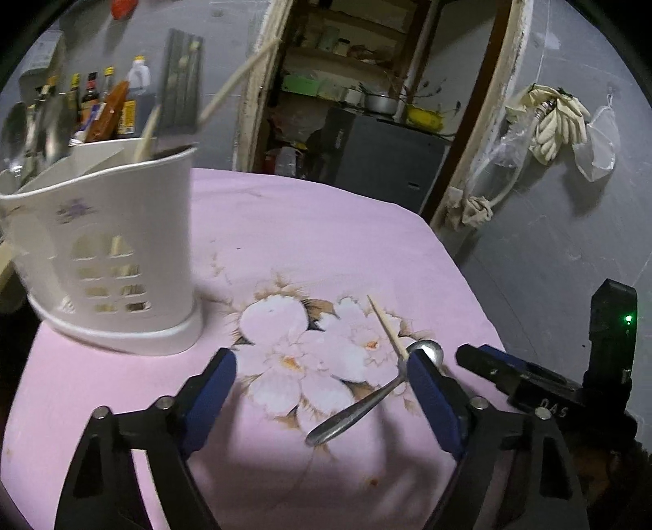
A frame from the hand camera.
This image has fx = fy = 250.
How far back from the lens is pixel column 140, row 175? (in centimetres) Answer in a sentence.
From where the picture was taken, pixel column 140, row 175 is about 7.3 centimetres away.
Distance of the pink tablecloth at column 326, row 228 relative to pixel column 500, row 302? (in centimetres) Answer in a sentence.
The direct distance between pixel column 500, row 302 and the pink tablecloth at column 326, row 228 works out to 69.1 centimetres.
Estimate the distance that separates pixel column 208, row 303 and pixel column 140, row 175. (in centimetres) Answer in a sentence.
As the crow flies, pixel column 208, row 303 to pixel column 140, row 175 is 13.1 centimetres.
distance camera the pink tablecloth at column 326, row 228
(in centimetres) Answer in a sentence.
Measured from the camera, the pink tablecloth at column 326, row 228 is 31.0 centimetres away.
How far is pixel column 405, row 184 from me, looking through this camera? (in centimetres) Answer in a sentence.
Along the camera's viewing axis, pixel column 405, row 184 is 110.9 centimetres out.
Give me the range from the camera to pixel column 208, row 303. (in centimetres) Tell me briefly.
The camera depth at pixel column 208, row 303 is 18.8 centimetres.
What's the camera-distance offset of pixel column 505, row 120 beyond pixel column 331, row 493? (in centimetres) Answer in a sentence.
From the viewpoint, pixel column 505, row 120 is farther than pixel column 331, row 493 by approximately 40.8 centimetres.
